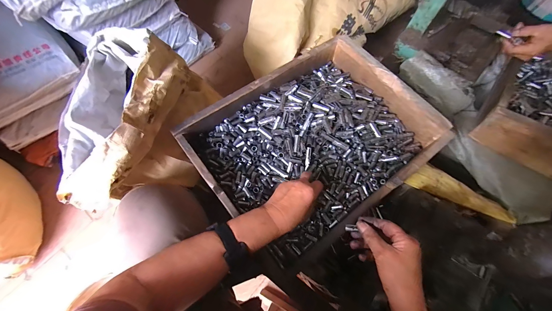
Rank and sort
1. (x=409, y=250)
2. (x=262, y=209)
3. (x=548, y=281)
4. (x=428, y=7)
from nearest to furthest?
(x=548, y=281), (x=409, y=250), (x=262, y=209), (x=428, y=7)

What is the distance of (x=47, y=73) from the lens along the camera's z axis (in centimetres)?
72.2

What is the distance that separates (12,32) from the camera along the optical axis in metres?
0.72

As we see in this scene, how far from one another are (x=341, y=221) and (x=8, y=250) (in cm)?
90.4

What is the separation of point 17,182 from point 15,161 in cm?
8.4

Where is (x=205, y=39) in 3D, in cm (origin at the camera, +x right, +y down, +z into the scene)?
(-32.2, -53.1, 106.5)

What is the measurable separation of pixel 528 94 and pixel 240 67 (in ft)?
3.07

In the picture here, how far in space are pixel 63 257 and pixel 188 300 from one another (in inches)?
29.53

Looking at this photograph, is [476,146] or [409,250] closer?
[409,250]

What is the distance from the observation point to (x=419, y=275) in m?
0.33

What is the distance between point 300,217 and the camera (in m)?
0.40

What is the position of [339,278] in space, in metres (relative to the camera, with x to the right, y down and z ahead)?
(0.142, 0.276, 0.521)

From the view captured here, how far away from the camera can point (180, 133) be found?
45.8 cm

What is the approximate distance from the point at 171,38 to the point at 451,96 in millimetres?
1018

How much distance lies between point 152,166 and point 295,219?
1.072ft

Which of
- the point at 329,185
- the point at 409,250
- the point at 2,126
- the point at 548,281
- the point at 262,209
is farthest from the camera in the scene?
the point at 2,126

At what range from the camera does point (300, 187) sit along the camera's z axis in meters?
0.41

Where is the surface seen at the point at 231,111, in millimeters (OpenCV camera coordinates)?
(-101, -99, 526)

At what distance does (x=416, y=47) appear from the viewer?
1.983 feet

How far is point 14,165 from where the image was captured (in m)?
0.79

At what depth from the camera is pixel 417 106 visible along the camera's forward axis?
17.97 inches

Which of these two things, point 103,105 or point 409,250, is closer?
point 409,250
